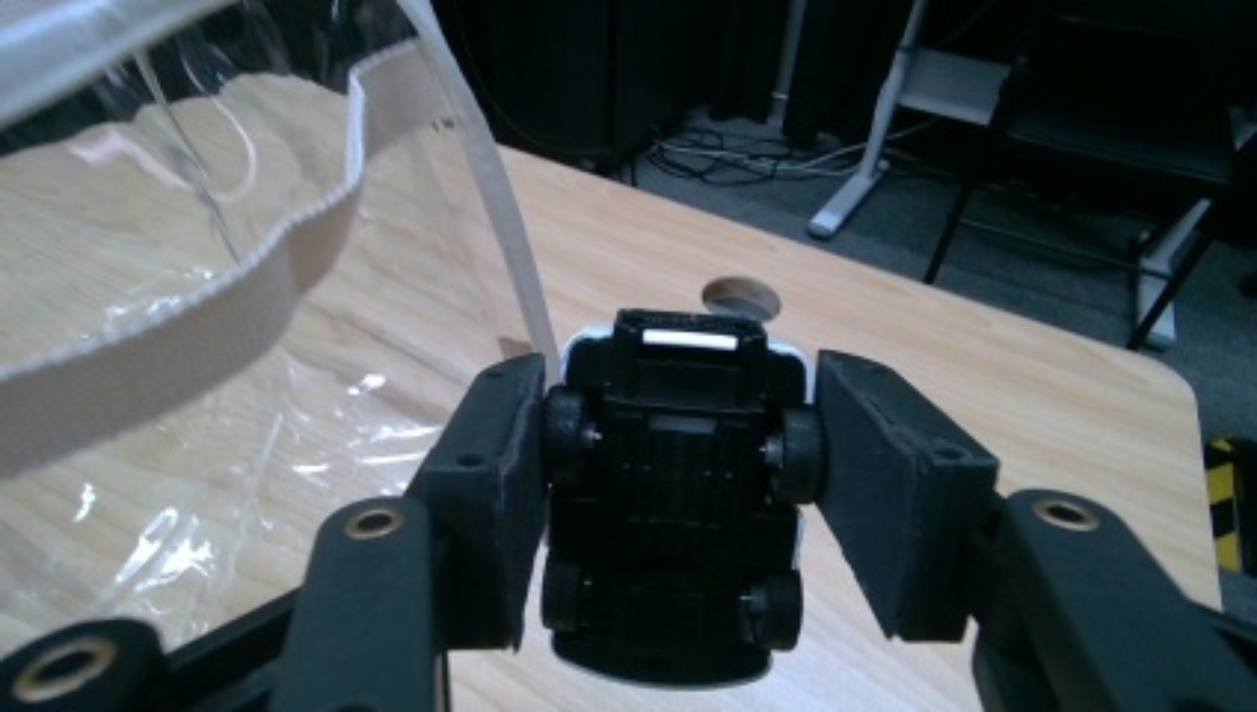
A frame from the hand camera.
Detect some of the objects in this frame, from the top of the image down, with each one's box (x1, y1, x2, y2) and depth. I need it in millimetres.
1. black chair: [925, 0, 1236, 350], 1310 mm
2. white metal desk leg: [809, 0, 928, 237], 1670 mm
3. white metal desk leg: [1135, 199, 1210, 350], 1531 mm

